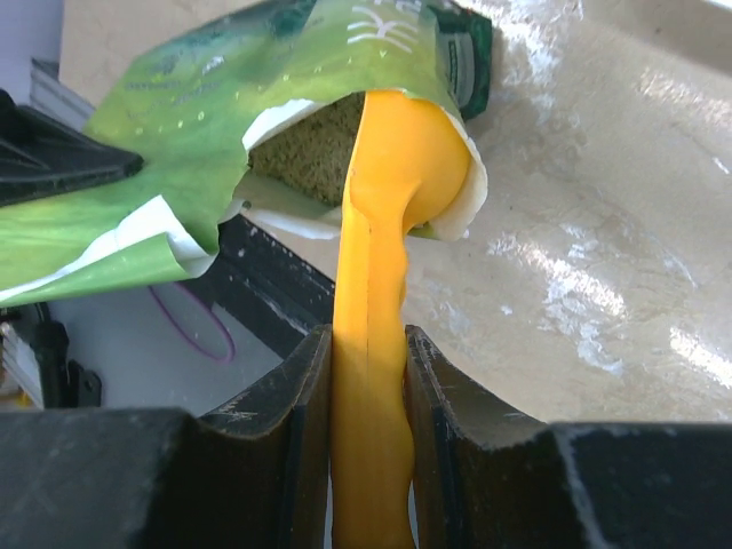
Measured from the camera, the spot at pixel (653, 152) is 29 cm away.
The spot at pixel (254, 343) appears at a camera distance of 50 cm.
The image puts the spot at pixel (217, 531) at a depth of 4 cm.
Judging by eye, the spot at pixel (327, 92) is 16 cm from the camera.
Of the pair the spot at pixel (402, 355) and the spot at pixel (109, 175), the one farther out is the spot at pixel (109, 175).
